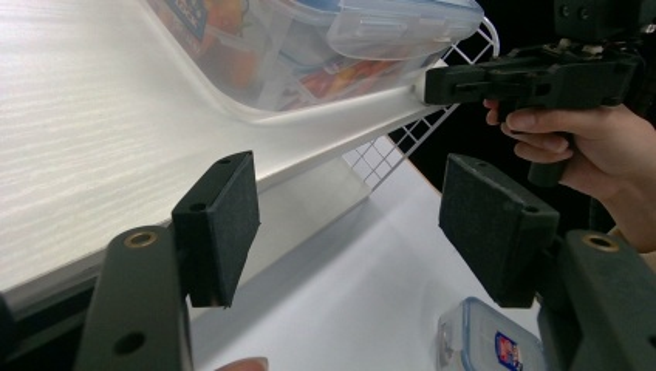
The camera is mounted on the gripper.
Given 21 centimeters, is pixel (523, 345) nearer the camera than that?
No
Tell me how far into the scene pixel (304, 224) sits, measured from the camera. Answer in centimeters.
Roughly 37.7 centimeters
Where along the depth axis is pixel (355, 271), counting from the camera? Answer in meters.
Roughly 0.392 meters
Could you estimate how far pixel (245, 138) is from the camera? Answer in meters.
Roughly 0.158 meters
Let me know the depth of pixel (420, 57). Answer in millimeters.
Roughly 226 millimeters
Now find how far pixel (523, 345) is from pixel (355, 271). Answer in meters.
Roughly 0.207 meters
